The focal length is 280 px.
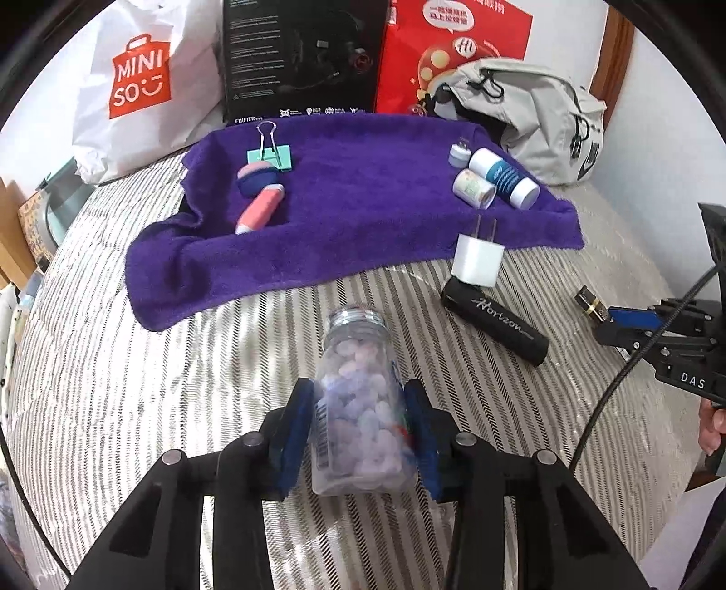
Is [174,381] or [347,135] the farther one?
[347,135]

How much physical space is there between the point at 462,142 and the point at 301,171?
0.179 metres

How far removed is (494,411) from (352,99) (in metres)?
0.405

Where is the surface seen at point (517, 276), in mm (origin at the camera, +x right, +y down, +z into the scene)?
(124, -30, 191)

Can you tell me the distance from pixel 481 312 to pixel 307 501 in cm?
13.9

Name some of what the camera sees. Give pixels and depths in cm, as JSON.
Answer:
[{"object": "purple towel", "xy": [363, 218], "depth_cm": 15.1}, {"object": "white plug adapter", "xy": [477, 261], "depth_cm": 16.0}, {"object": "teal binder clip", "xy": [269, 151], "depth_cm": 22.2}, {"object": "grey-and-white striped bedspread", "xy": [135, 386], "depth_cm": 12.1}, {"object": "pink-and-navy brush", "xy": [258, 179], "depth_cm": 20.0}, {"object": "grey backpack", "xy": [536, 118], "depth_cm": 24.1}]

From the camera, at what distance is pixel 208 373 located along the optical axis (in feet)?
0.434

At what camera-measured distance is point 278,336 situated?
0.148 metres

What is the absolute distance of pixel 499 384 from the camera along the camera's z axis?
0.466 feet

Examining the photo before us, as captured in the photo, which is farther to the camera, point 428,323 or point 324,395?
point 428,323

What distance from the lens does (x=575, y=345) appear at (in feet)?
0.527

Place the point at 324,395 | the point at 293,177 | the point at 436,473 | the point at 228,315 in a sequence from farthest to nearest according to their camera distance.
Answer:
the point at 293,177 → the point at 228,315 → the point at 324,395 → the point at 436,473

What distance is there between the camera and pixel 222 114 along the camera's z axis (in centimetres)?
28.1

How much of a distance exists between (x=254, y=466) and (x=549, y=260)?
0.264 meters

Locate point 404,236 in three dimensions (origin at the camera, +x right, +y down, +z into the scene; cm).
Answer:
(2.8, -4.7, 16.4)

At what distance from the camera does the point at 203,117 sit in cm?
25.7

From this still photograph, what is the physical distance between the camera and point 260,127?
0.239m

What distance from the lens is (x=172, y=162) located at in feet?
0.859
